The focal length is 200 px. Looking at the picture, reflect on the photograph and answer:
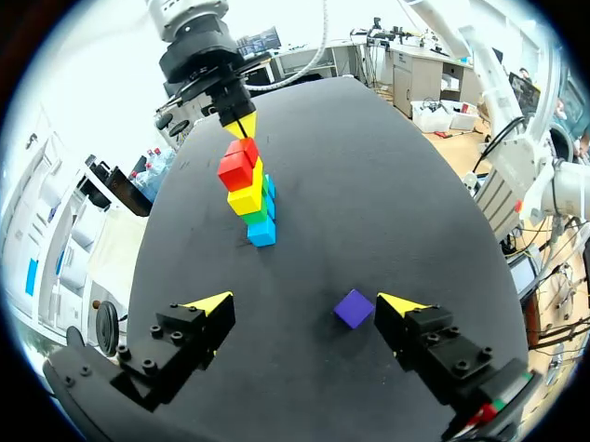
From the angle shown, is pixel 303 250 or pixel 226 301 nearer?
pixel 226 301

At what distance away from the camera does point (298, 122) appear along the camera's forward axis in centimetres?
45.1

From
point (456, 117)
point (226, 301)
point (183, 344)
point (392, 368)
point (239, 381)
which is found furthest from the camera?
point (456, 117)

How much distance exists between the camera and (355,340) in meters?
0.177

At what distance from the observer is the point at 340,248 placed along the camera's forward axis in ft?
0.799

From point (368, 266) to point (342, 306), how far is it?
68 mm

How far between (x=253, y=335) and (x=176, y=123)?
343.0 centimetres

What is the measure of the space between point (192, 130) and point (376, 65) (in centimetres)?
250.9

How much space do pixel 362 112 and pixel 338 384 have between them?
0.542 m

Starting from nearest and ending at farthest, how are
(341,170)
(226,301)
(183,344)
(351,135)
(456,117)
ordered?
(183,344)
(226,301)
(341,170)
(351,135)
(456,117)

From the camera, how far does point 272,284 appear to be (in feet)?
0.786

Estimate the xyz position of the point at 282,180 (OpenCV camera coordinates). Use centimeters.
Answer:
(-2.2, -7.0, 34.0)

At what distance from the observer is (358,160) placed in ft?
1.065

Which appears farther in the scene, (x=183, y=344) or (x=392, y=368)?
(x=392, y=368)

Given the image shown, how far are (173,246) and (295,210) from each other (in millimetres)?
246

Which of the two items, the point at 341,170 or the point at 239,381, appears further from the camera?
the point at 341,170

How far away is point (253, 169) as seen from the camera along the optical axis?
0.232 metres

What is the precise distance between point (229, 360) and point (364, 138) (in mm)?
446

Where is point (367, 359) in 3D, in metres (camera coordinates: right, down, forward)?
(0.076, 0.149, 0.161)

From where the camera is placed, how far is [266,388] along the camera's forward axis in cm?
16.4

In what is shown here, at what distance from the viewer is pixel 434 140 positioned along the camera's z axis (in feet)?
4.395

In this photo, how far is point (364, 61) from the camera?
1.820m

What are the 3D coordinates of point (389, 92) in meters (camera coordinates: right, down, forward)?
(1.260, -1.768, 2.020)
